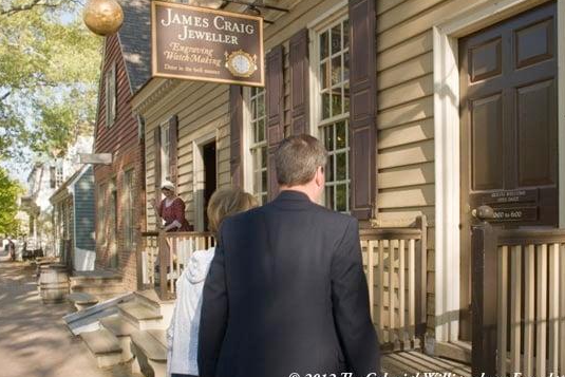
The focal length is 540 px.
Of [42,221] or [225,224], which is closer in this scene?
[225,224]

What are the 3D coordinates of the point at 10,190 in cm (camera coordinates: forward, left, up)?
(4204, 2130, -16)

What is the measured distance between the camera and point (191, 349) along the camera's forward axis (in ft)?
8.46

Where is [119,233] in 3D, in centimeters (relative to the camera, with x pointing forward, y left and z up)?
(1413, 426, -119)

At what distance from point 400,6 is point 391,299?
240 cm

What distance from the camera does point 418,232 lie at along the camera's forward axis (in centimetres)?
414

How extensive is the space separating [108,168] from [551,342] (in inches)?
574

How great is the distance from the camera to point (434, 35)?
4.15 m

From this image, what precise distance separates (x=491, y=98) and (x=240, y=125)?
3.99 m

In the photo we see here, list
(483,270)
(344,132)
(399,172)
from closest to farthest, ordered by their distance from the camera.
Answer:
(483,270) → (399,172) → (344,132)

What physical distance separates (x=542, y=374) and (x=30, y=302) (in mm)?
11623

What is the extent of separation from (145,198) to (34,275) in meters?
9.70

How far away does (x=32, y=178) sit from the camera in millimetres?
49011

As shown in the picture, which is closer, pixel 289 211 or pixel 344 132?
pixel 289 211

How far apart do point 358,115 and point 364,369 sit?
3.34m

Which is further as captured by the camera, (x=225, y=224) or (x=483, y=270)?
(x=483, y=270)

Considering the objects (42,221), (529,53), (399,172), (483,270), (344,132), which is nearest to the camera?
(483,270)

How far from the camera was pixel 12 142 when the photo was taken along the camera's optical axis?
2147 centimetres

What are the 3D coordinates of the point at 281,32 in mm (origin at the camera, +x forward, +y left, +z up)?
(6395, 13, 1859)

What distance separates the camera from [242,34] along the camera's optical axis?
6.07 meters

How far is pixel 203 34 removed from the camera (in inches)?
232

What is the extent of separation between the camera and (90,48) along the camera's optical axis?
21943 millimetres

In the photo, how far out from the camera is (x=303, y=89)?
5757mm
